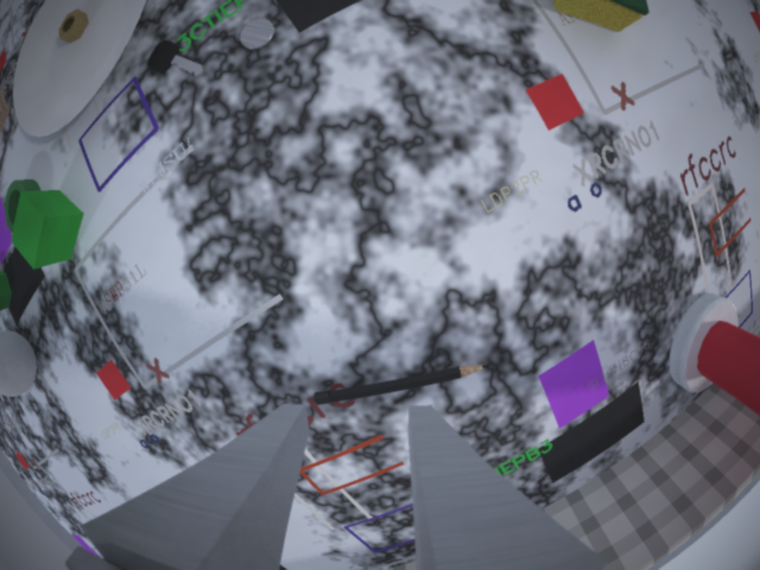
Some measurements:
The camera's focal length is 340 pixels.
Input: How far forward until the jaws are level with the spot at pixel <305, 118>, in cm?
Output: 10.3 centimeters
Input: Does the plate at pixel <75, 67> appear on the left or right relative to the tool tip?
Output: Left
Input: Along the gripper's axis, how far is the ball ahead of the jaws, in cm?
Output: 5.9 centimeters
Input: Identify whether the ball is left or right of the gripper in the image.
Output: Left
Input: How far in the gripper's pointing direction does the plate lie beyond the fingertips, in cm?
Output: 9.6 centimeters
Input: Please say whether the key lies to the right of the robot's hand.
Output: No
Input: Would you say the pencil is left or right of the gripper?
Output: Right
